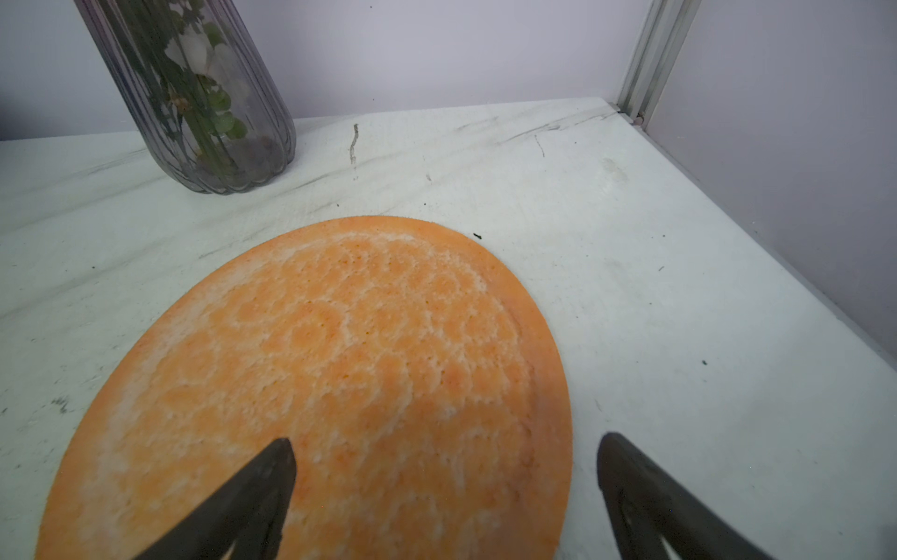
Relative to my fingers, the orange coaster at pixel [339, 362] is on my left.
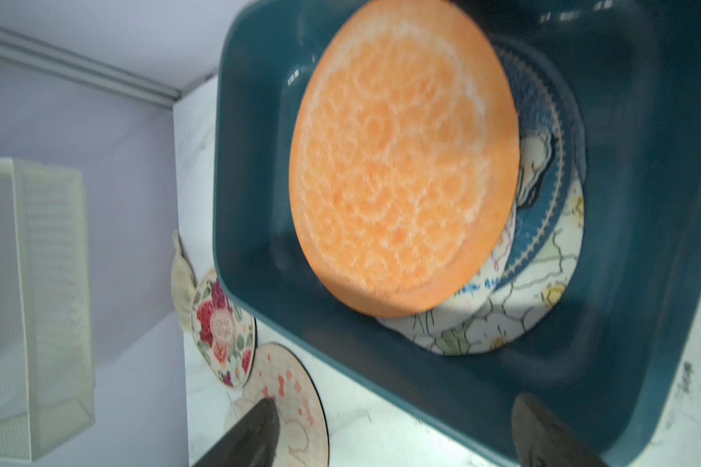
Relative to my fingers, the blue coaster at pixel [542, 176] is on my right.
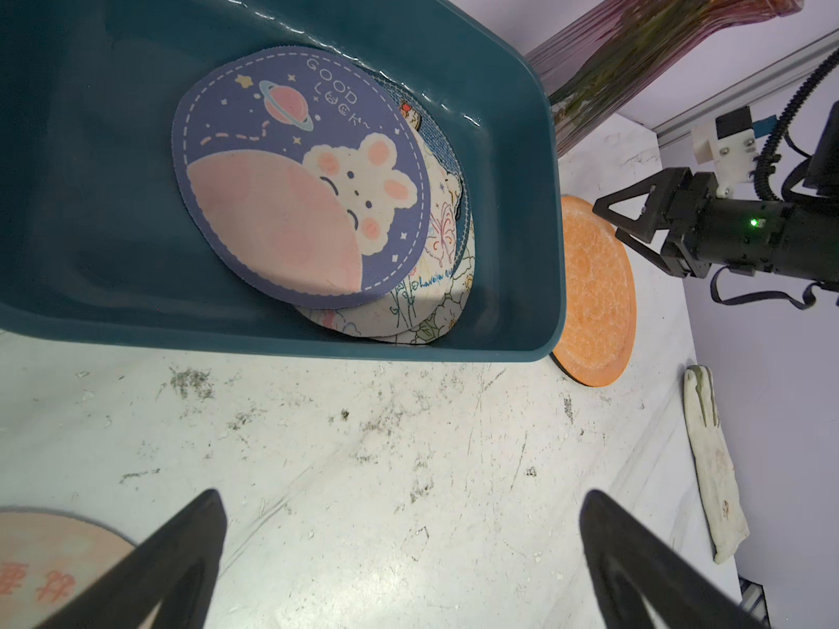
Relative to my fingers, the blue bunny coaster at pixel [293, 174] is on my left.
